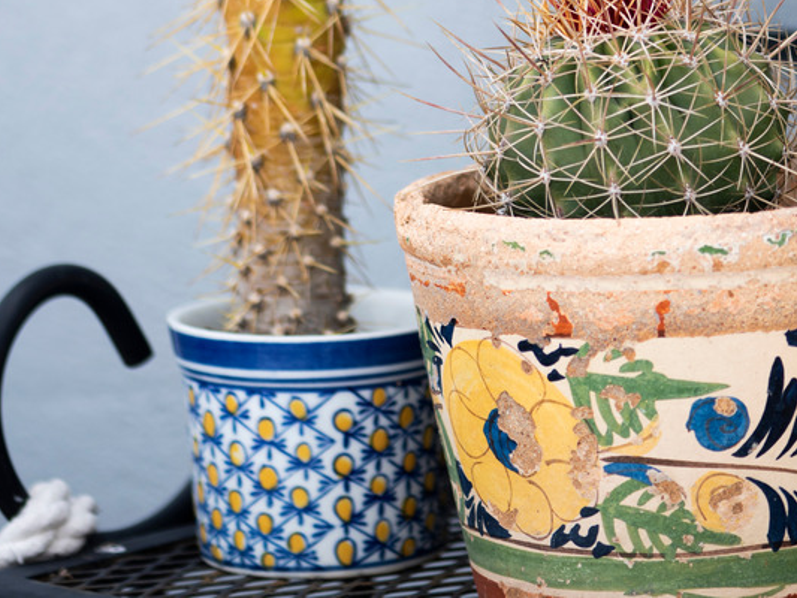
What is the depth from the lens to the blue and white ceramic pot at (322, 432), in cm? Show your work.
Opposite edges: (356, 287), (354, 573)
Actual span across the view ≈ 9.0 cm
Apparent span = √((356 − 354)² + (573 − 287)²) = 286 px
Focal length ≈ 2800 px
Distance = focal length × actual span / apparent span = 2800 × 9.0 / 286 = 88.1 cm
